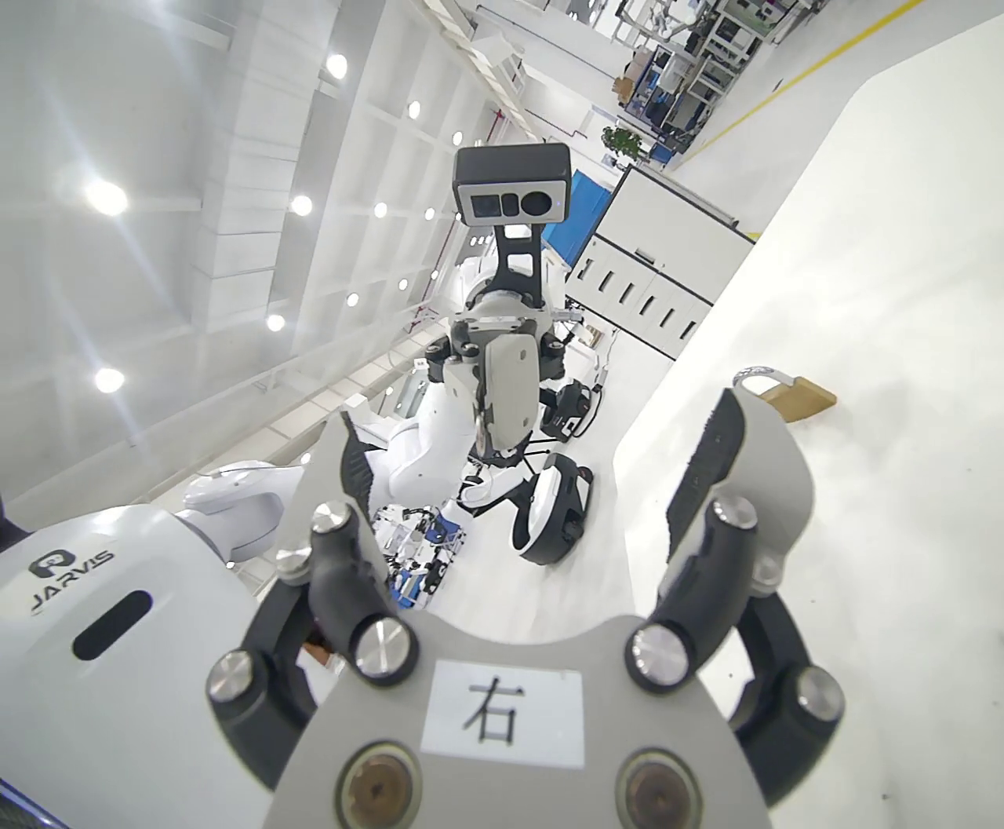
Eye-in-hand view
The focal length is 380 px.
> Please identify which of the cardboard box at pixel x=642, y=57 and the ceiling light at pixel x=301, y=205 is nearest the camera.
the ceiling light
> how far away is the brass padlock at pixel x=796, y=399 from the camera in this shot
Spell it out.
eleven inches
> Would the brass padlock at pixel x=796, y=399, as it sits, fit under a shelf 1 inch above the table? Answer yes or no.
no
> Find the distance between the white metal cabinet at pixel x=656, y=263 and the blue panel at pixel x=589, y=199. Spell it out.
twenty-six inches
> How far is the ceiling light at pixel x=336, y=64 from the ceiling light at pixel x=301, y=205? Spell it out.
fifty-three inches
